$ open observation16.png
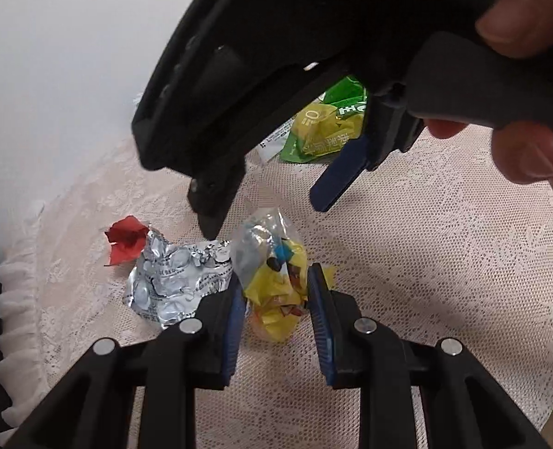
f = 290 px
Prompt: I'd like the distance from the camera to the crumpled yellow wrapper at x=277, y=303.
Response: 4.7 inches.

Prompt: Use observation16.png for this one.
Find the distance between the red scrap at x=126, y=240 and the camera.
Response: The depth is 8.6 inches.

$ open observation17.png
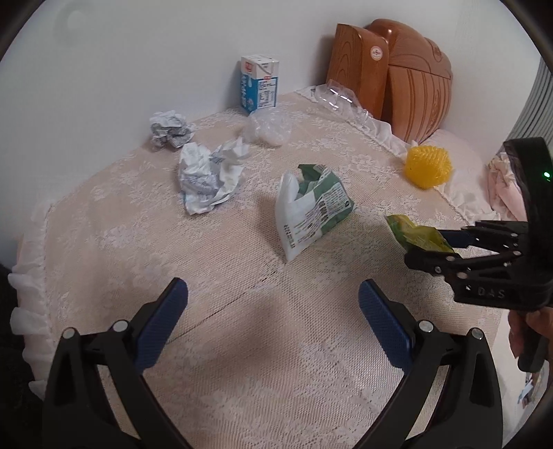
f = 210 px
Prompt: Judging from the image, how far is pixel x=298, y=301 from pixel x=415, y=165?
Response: Best guess: 10.1 inches.

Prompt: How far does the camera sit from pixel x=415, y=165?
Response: It's roughly 10.0 inches from the lens.

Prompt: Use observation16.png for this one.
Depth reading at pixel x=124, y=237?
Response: I'd estimate 8.5 inches.

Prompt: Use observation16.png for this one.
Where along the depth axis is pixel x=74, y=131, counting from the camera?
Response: That's 13.9 inches.

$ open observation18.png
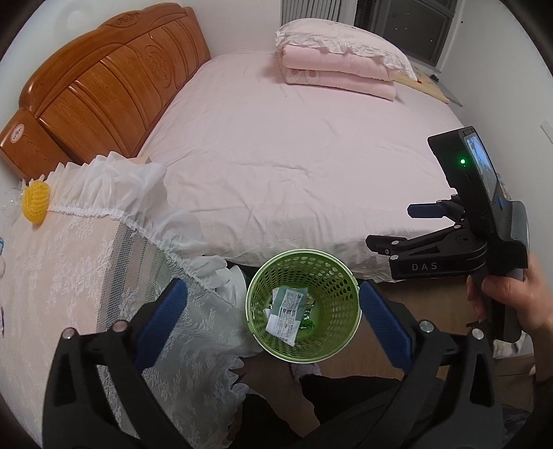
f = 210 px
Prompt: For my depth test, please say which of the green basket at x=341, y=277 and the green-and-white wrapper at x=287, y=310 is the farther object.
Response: The more distant is the green-and-white wrapper.

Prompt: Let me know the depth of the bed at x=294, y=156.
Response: 26.7 inches.

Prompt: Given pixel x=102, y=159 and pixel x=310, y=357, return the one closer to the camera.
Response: Pixel x=102, y=159 is closer to the camera.

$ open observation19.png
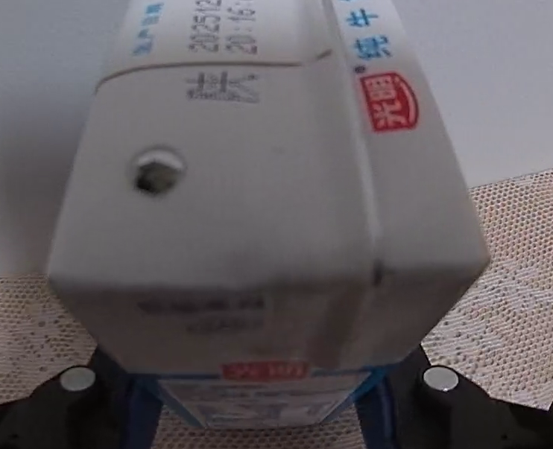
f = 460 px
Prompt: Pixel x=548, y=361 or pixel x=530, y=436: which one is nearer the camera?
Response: Pixel x=530, y=436 is closer.

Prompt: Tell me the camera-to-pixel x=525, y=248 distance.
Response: Somewhere near 6.0 inches.

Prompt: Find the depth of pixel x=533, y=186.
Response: I'd estimate 6.4 inches.

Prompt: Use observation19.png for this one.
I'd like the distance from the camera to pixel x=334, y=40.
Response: It's roughly 2.5 inches from the lens.

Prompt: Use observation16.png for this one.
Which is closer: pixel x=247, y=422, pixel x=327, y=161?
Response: It's pixel x=247, y=422.

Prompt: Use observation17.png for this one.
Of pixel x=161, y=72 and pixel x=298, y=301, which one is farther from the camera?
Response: Pixel x=161, y=72 is further.

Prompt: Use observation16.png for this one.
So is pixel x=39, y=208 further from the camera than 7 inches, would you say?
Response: yes

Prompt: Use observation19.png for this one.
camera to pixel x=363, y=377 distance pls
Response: Somewhere near 3.2 inches.

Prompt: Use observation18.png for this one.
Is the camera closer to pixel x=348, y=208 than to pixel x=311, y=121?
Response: yes

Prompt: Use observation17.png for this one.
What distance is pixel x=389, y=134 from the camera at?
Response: 13.1 inches.

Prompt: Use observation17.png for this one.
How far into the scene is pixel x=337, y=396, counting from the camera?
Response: Estimated at 5.1 inches.

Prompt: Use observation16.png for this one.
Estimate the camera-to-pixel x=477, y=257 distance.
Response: Roughly 5.8 inches from the viewpoint.

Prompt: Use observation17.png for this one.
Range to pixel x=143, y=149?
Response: The depth is 11.1 inches.

